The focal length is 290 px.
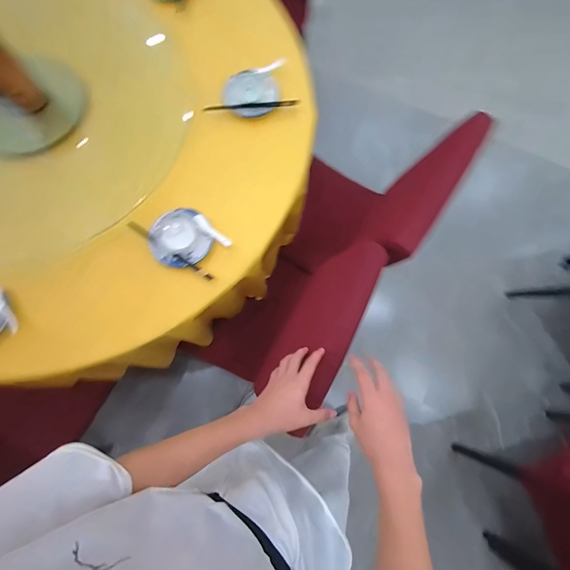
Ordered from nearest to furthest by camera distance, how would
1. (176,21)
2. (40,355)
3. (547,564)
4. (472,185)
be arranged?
1. (40,355)
2. (176,21)
3. (547,564)
4. (472,185)

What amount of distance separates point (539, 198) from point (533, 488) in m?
1.75

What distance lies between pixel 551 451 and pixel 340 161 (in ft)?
6.93

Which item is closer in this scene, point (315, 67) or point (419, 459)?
point (419, 459)

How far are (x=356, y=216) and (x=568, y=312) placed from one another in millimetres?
1342

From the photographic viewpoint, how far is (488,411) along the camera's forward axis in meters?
1.53

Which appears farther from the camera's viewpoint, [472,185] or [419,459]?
[472,185]

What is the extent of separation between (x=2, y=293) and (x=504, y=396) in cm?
224.0

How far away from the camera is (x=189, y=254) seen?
2.557ft

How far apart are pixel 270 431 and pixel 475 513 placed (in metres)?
1.60

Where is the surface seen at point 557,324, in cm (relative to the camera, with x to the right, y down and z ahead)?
(143.2, 21.0, 154.5)

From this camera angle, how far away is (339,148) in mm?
2204

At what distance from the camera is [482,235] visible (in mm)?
2135

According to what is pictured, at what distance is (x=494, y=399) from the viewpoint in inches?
66.62

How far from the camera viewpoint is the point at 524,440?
151.1 cm

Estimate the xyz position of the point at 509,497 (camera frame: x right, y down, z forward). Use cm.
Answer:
(103.0, 97.5, 134.8)

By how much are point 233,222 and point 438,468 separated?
1.60 metres

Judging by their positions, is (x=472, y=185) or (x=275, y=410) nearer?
(x=275, y=410)

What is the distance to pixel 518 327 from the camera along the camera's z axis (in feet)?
5.54

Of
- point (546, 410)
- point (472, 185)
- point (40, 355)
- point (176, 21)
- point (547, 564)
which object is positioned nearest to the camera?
point (40, 355)

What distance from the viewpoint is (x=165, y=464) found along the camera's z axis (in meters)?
0.39

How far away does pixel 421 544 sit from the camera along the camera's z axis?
340mm

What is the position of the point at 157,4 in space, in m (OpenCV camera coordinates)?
(-0.469, -1.032, 1.081)
